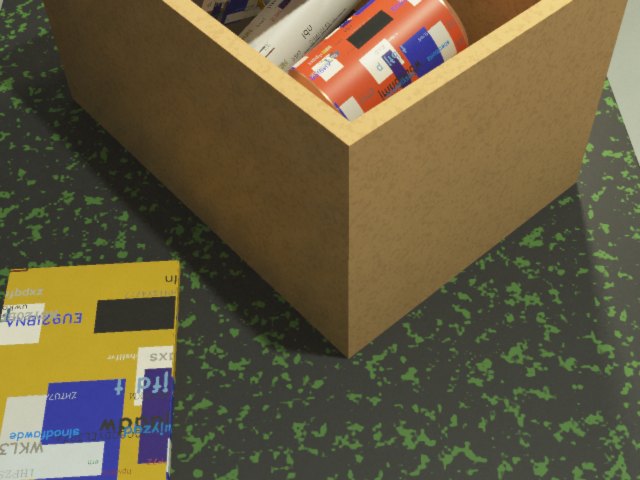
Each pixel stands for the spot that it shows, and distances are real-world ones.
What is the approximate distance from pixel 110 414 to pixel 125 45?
268mm

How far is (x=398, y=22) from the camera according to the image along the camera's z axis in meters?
0.614

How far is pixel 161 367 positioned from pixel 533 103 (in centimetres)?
32.0

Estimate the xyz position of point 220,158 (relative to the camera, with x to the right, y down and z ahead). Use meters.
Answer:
(-0.071, -0.058, 0.665)

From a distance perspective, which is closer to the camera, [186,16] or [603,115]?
[186,16]

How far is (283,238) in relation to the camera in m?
0.655

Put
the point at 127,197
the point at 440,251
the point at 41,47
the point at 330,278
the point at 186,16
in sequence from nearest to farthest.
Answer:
the point at 186,16
the point at 330,278
the point at 440,251
the point at 127,197
the point at 41,47

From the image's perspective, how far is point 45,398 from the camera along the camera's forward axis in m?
0.657

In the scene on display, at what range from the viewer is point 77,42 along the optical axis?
0.771 metres

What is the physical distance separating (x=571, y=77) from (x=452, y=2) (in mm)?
152

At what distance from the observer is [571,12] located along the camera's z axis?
0.597m

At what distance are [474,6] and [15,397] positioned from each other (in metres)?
0.460

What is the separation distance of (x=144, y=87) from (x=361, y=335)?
0.248 metres

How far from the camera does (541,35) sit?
58.8cm

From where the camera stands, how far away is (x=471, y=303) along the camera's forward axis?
711 millimetres

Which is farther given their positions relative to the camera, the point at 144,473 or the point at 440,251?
the point at 440,251

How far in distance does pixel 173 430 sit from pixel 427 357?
0.620 ft

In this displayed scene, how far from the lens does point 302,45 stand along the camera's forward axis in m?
0.740

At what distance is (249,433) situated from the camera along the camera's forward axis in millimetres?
646

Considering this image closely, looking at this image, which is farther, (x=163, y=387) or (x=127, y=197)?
(x=127, y=197)

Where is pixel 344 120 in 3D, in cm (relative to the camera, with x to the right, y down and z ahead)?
(1.4, -6.7, 52.4)

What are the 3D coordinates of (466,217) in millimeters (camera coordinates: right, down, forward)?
(106, -16, 676)

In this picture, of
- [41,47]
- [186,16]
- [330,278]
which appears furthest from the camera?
[41,47]
